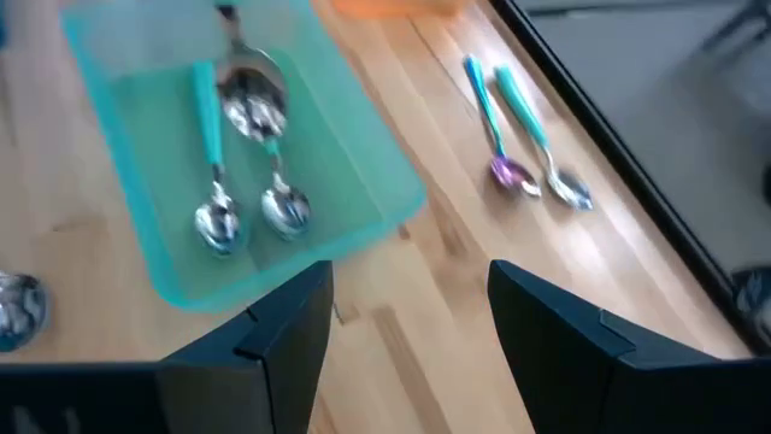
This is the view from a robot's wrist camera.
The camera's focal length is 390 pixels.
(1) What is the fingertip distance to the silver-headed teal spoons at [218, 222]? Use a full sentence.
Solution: The distance separating the silver-headed teal spoons at [218, 222] from the fingertips is 9.1 in.
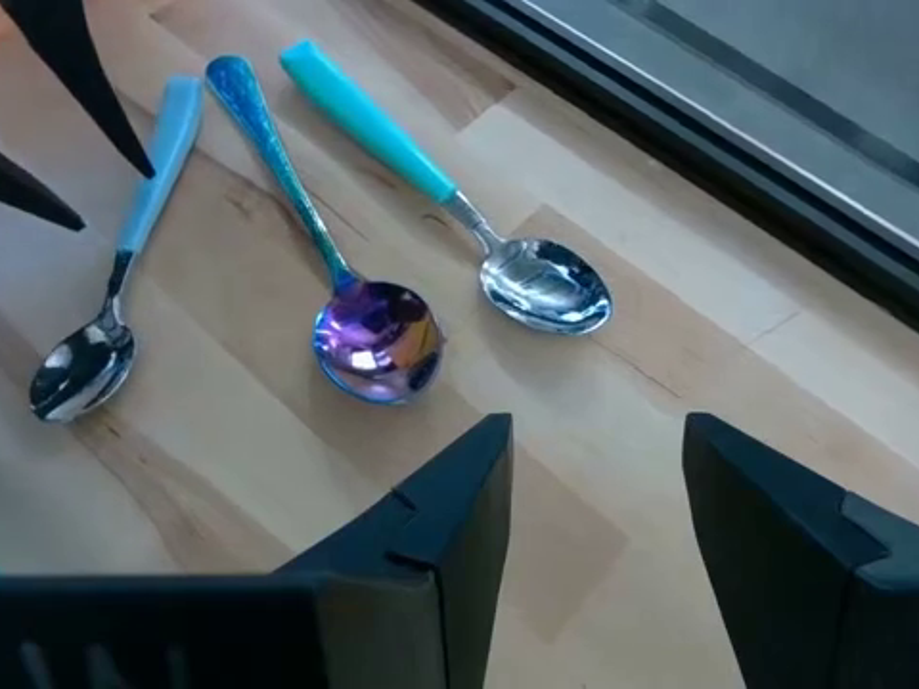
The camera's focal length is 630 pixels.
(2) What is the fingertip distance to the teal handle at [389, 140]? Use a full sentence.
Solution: The distance separating the teal handle at [389, 140] from the fingertips is 8.0 in.
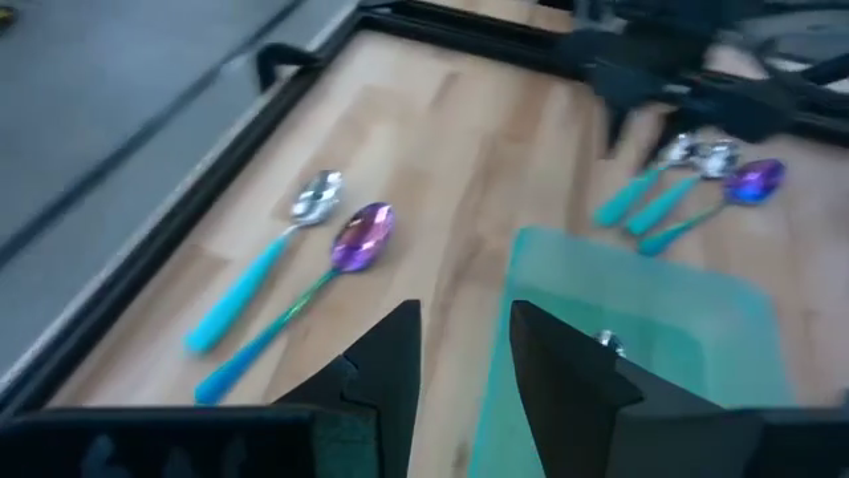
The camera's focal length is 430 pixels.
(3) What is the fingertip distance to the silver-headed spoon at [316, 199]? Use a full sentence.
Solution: The distance separating the silver-headed spoon at [316, 199] from the fingertips is 12.1 in.
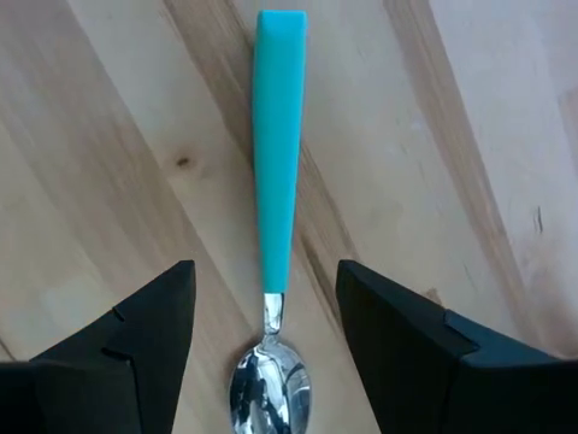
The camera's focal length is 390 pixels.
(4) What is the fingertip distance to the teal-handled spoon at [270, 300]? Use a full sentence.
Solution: The distance separating the teal-handled spoon at [270, 300] from the fingertips is 2.6 in.
